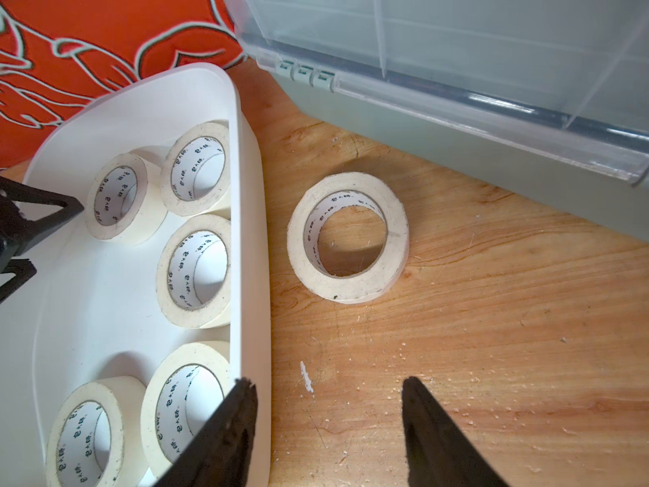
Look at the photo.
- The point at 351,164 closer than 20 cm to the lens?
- no
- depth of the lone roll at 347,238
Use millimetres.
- approximately 292 mm
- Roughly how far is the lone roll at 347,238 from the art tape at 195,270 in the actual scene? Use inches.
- approximately 7.7 in
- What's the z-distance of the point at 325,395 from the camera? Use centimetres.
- approximately 26.2 cm
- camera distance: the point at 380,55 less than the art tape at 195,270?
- yes
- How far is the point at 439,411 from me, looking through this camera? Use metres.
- approximately 0.077 m
